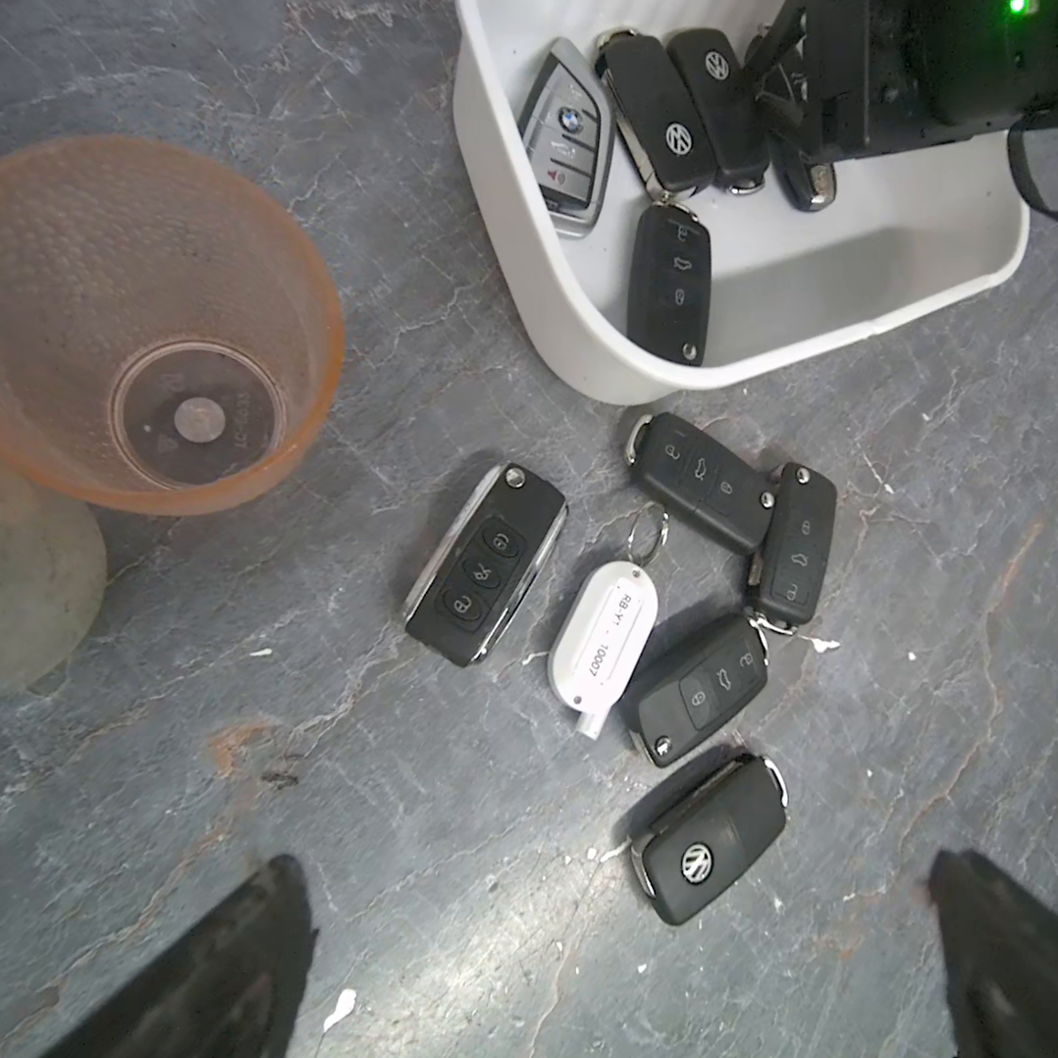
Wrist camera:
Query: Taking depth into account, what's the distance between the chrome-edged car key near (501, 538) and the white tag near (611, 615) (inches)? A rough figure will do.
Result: I get 2 inches.
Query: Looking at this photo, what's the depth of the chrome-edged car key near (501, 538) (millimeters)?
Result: It's roughly 224 millimeters from the lens.
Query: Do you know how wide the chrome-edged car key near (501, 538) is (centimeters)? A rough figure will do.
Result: It measures about 3 centimeters.
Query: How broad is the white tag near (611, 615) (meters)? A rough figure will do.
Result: That'd be about 0.03 meters.
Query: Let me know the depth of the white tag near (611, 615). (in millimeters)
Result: 245 millimeters from the camera.
